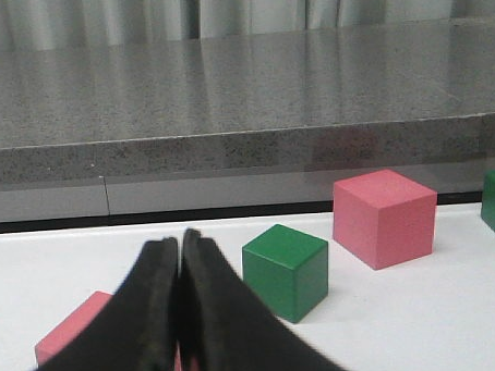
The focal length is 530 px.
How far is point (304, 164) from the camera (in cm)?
54.2
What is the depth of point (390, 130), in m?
0.523
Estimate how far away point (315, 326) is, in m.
0.402
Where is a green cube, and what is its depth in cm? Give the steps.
Pixel: (286, 270)
Edge pixels: (261, 234), (321, 300)
Apparent size = sqrt((321 - 261)^2 + (300 - 234)^2) = 89 px
Real size ≈ 6.9 cm
Depth = focal length * real size / apparent size = 530 * 6.9 / 89 = 41.1 cm
